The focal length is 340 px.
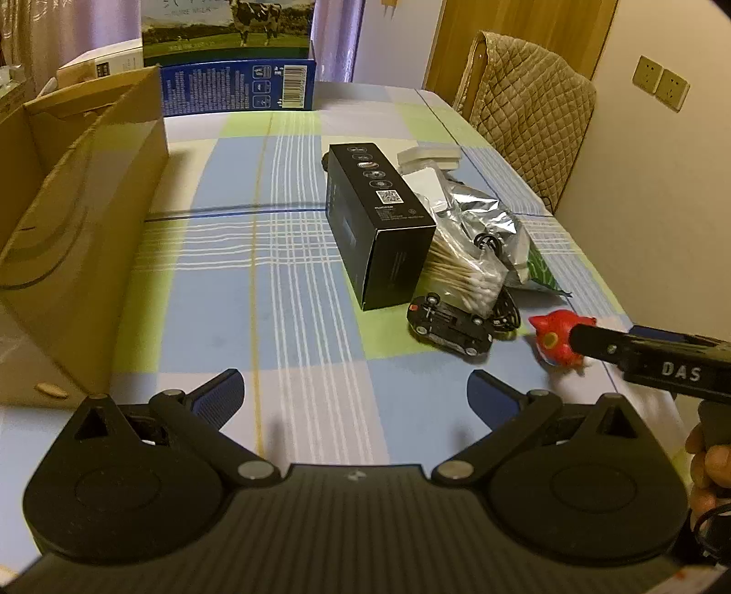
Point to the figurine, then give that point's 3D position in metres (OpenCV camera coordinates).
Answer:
[555, 341], at (0.151, 0.039, 0.225)

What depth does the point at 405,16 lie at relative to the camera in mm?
718

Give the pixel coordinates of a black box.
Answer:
(379, 220)

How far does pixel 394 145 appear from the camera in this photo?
0.462 metres

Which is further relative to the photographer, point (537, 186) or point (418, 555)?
point (537, 186)

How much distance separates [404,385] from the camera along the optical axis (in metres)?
0.224

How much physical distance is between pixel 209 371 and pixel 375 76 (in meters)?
1.148

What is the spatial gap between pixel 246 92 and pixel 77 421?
53.8 cm

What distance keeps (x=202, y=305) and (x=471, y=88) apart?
0.730m

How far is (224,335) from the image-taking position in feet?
0.757

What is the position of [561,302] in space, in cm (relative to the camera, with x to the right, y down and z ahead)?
(20.8, 1.3, 30.2)

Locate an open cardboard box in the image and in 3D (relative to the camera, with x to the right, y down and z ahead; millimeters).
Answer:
(78,215), at (-173, -46, 156)

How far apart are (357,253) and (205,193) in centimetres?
20.1

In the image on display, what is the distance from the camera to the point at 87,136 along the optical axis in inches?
6.08

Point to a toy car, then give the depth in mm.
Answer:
[450, 325], 239 mm

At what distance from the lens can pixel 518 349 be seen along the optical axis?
25.6cm

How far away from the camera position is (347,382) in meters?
0.221

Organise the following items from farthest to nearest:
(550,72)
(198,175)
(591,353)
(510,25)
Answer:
1. (550,72)
2. (510,25)
3. (198,175)
4. (591,353)

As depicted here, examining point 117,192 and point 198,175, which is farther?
point 198,175

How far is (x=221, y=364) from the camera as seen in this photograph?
0.707 ft

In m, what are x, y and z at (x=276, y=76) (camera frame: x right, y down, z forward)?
(-0.125, -0.332, 0.450)
